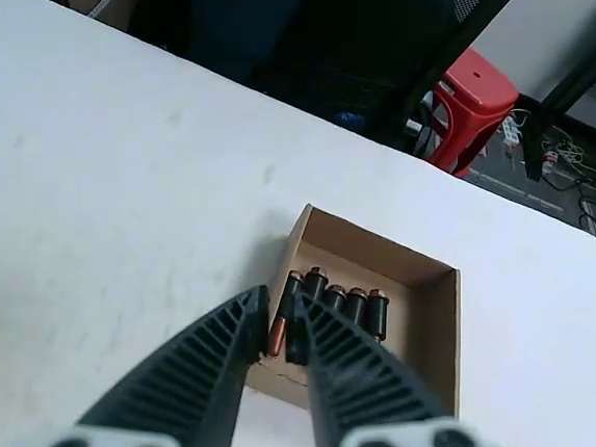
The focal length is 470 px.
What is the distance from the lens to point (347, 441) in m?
0.077

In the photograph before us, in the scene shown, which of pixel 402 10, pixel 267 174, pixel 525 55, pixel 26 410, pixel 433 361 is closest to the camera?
pixel 26 410

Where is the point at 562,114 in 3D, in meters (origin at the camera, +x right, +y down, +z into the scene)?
(1.302, -0.536, 2.317)

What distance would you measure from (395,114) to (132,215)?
1.884 ft

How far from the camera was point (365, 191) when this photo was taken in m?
0.517

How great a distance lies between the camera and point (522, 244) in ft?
1.809

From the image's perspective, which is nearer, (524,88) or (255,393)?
(255,393)

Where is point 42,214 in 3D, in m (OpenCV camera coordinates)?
(-0.204, -0.007, 0.378)

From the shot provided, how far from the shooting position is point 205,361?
0.101 metres

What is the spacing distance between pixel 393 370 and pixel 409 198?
0.454m

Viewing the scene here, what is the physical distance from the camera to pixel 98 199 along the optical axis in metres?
0.403

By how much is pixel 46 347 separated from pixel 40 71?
0.964 ft

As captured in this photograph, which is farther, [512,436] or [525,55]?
[525,55]

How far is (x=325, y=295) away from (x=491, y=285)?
20.5 centimetres

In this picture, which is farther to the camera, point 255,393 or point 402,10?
point 402,10

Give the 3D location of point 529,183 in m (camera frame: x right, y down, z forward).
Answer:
(1.035, -0.179, 2.096)

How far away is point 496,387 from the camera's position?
1.376 ft

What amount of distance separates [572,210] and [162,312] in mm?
2169

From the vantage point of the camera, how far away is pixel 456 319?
38.4 cm

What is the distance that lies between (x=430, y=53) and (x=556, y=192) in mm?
1703

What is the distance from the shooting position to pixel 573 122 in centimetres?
243.8

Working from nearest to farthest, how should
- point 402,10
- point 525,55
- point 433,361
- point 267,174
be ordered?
point 433,361 < point 267,174 < point 402,10 < point 525,55

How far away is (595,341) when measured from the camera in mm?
496
